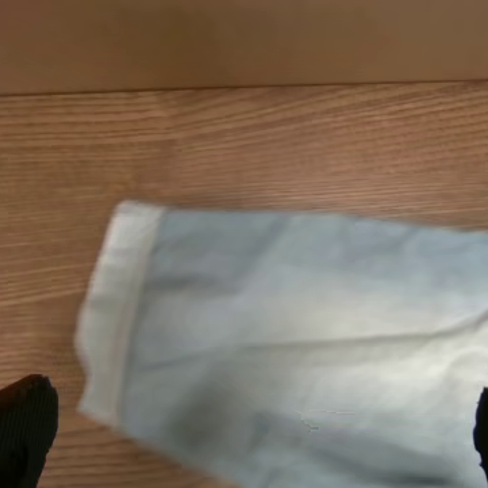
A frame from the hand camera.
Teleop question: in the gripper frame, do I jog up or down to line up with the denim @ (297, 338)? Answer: Down.
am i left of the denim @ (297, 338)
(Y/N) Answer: Y.
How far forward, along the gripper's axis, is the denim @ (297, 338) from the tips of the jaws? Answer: 8.2 inches.
